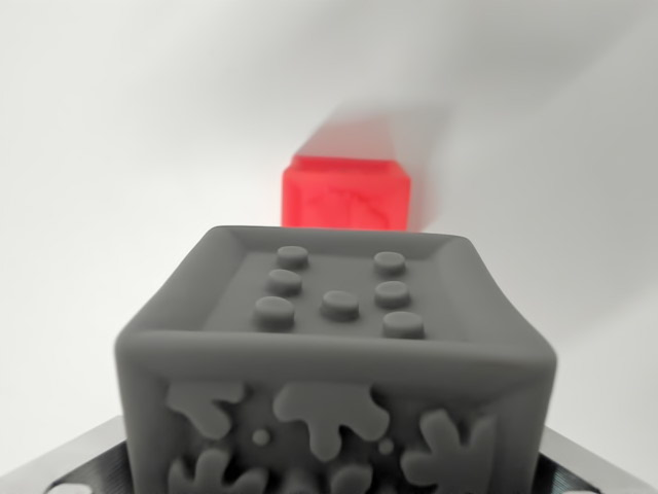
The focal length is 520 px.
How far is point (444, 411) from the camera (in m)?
0.072
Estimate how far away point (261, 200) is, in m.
0.271
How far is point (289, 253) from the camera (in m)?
0.096
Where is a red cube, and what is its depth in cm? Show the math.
Pixel: (330, 192)
Edges: (282, 190), (410, 195)
Apparent size = sqrt((410 - 282)^2 + (195 - 190)^2) = 128 px
Physical size: about 5.3 cm
Depth = focal length * physical size / apparent size = 520 * 5.3 / 128 = 21.5 cm
